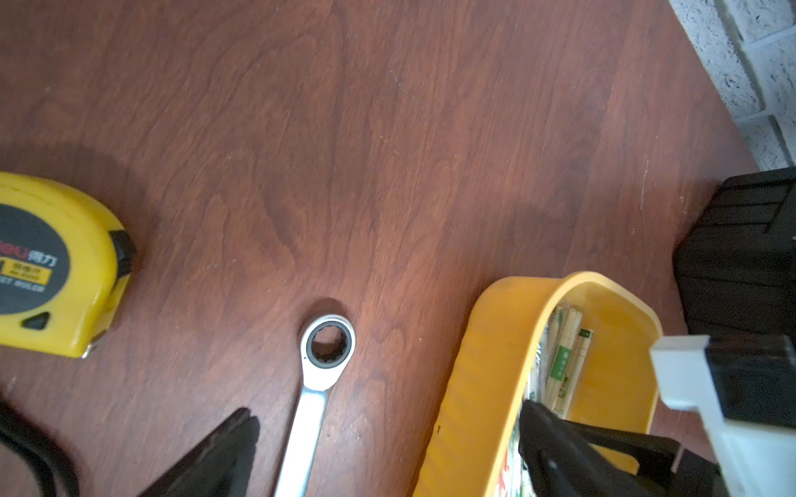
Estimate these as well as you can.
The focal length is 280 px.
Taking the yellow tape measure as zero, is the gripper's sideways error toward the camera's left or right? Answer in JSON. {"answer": "right"}
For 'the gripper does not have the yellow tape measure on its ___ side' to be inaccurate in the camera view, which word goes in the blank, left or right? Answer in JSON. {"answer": "left"}
